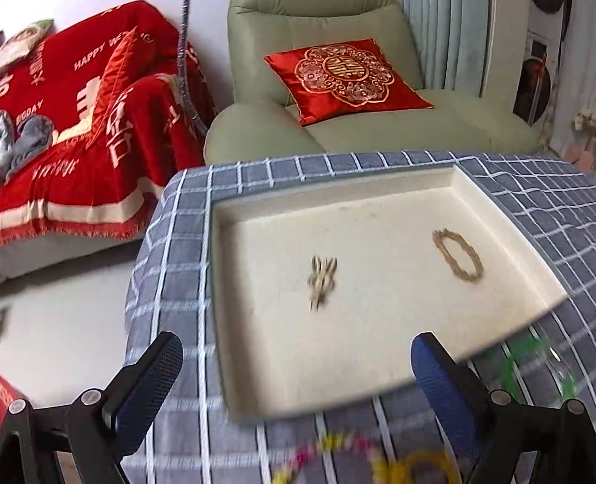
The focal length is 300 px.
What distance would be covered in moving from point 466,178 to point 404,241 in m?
0.128

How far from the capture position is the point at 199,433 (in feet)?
0.534

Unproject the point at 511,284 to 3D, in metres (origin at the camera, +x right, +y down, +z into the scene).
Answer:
(0.204, 0.039, 0.230)

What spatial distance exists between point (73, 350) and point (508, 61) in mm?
2069

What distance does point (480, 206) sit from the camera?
0.294 metres

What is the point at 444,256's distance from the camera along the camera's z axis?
259mm

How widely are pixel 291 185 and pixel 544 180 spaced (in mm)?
429

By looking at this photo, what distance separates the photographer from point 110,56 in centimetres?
92.5

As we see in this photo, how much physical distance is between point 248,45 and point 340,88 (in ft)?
1.454

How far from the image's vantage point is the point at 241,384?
18.2 cm

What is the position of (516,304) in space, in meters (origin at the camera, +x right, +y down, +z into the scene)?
(0.200, 0.055, 0.215)

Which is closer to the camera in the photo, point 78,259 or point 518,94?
point 78,259

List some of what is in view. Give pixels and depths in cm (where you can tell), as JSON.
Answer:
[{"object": "small pale bunny-eared hair clip", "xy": [321, 280], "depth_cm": 24.6}, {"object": "brown braided rope bracelet", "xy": [458, 254]}]

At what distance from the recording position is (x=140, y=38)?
2.214 feet

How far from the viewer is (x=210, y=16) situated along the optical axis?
1113 millimetres

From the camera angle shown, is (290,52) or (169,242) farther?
(290,52)

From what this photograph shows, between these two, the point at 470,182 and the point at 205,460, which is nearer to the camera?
the point at 205,460

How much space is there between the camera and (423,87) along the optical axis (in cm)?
113.6
